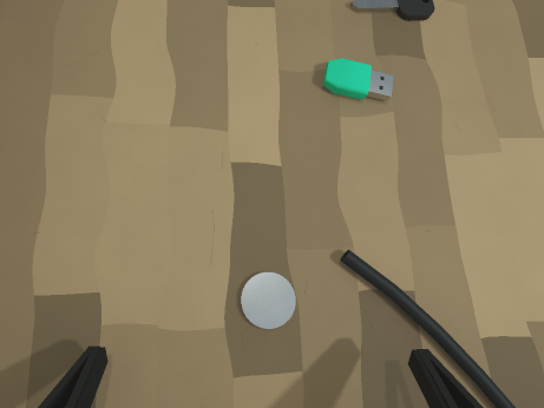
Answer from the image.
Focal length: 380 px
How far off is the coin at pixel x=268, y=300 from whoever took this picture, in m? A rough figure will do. roughly 0.16 metres
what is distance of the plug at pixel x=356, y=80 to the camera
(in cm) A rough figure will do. roughly 19 centimetres
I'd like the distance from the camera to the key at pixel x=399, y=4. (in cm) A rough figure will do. roughly 21 centimetres
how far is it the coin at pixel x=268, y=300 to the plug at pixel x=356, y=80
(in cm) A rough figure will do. roughly 11 centimetres
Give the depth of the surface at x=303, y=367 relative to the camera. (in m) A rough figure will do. roughly 0.15 metres
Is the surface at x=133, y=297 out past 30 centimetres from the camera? no
